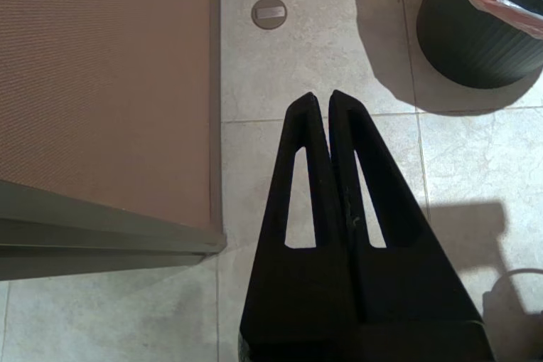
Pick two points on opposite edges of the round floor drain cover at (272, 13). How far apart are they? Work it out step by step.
Real size ~ 5.8 cm
Edges: (251, 13), (286, 13)
Apparent size = 286 - 251 = 35 px
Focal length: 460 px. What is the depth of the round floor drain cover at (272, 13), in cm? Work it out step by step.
Depth = focal length * real size / apparent size = 460 * 5.8 / 35 = 76.2 cm
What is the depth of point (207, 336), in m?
0.637
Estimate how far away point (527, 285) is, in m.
0.630
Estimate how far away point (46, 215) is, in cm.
22.0
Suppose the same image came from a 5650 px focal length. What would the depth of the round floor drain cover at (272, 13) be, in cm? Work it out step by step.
Depth = focal length * real size / apparent size = 5650 * 5.8 / 35 = 936.3 cm
